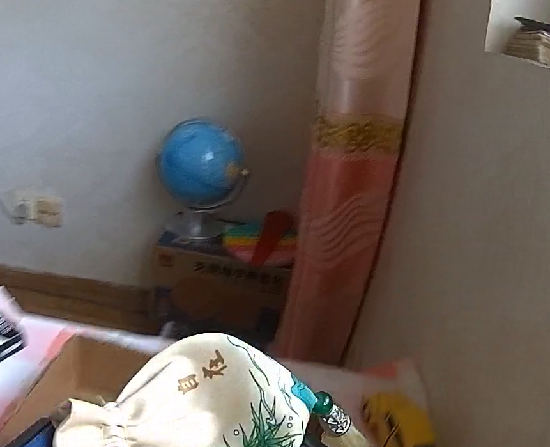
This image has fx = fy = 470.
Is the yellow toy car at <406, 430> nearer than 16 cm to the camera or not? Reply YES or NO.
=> NO
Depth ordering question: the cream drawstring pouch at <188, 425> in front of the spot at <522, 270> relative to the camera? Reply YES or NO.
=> YES
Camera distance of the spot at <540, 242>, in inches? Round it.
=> 13
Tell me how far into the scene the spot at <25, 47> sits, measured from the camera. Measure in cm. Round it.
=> 113
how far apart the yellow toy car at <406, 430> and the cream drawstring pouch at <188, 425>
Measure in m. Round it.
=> 0.32
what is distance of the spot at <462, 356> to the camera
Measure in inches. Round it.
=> 17
